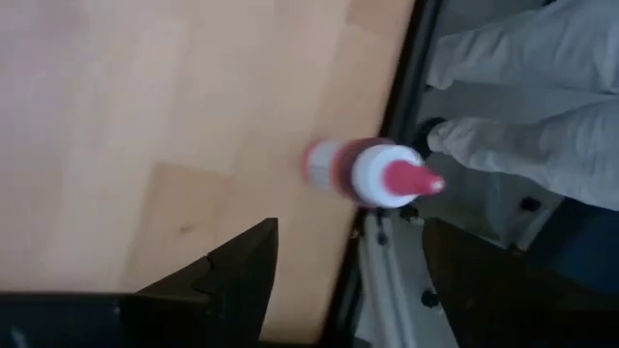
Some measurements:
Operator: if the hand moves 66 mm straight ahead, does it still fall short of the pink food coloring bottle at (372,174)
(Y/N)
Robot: N.
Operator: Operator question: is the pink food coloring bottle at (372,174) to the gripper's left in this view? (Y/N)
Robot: N.
